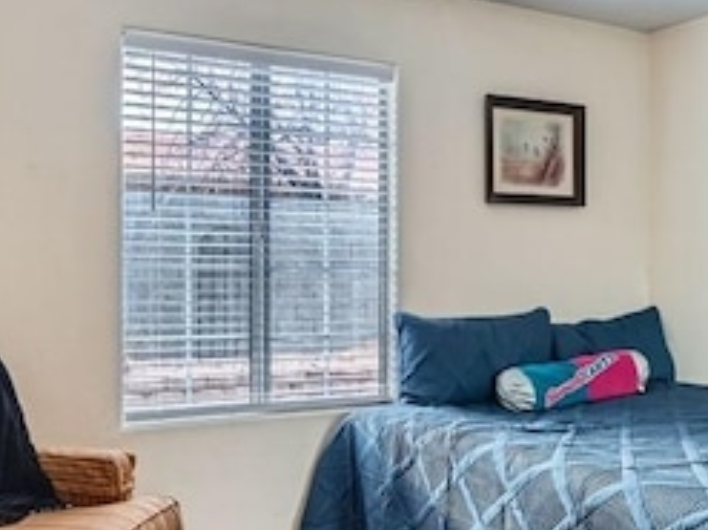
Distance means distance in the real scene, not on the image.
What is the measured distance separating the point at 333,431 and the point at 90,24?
1.89m

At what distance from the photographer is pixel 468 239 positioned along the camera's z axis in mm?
4066

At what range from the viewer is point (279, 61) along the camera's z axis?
362 cm

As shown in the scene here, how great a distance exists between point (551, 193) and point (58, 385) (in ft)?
8.16

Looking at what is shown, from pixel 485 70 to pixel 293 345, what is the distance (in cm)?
162

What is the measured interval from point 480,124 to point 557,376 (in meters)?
1.27

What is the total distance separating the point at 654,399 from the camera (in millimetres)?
3742

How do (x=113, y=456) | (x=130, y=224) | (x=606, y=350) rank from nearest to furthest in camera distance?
1. (x=113, y=456)
2. (x=130, y=224)
3. (x=606, y=350)

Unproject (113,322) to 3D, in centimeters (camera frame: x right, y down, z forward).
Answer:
(-90, 21, 326)

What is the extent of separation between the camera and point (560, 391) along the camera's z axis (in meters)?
3.55

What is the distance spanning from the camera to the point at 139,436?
3.29 meters

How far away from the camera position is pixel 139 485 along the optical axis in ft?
10.8

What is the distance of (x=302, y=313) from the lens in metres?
3.67

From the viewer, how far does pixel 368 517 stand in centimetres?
347

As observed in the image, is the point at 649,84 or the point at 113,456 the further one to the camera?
the point at 649,84

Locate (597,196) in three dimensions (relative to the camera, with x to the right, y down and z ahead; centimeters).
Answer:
(127, -36, 449)

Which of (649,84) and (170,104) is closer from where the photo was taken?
(170,104)

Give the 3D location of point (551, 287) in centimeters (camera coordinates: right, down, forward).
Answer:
(99, 11, 433)

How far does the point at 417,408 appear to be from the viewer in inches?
139

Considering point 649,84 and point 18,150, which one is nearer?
point 18,150

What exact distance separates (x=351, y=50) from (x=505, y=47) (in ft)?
2.87

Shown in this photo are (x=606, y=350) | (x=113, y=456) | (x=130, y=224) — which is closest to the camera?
(x=113, y=456)

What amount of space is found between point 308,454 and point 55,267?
128 centimetres
